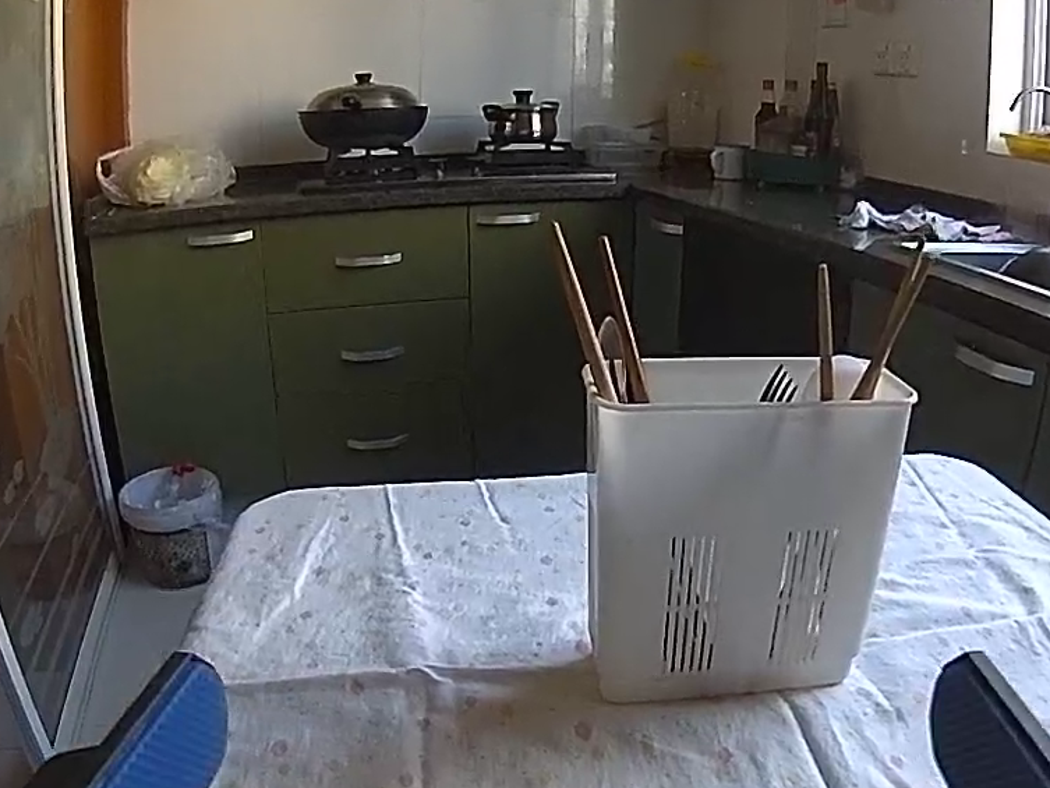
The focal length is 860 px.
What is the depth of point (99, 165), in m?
1.647
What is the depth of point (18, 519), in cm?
120.6
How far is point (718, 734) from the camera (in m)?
0.386
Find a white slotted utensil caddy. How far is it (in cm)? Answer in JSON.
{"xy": [746, 539], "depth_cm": 37.7}
